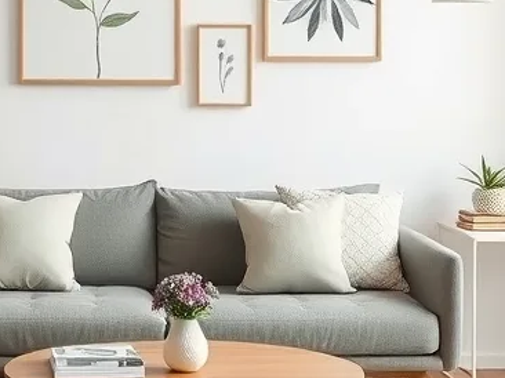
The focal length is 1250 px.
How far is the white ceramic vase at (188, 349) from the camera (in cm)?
368.9
